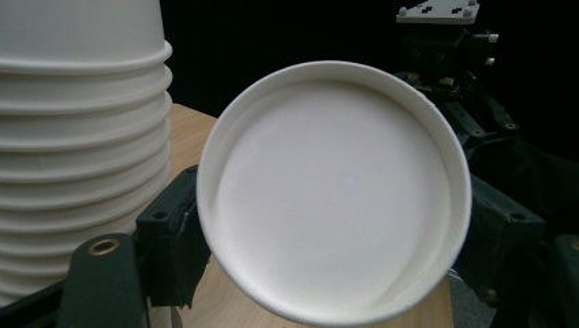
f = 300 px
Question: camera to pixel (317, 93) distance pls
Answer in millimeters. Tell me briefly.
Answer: Looking through the camera, pixel (317, 93) is about 85 millimeters away.

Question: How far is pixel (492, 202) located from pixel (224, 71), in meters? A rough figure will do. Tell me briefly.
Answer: Measured in 3D, the distance from pixel (492, 202) to pixel (224, 71) is 1.16 meters.

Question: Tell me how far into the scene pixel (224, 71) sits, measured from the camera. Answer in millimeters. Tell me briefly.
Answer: Pixel (224, 71) appears at a camera distance of 1135 millimeters.

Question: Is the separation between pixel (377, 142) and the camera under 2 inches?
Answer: No.

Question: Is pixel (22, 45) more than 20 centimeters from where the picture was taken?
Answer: No.

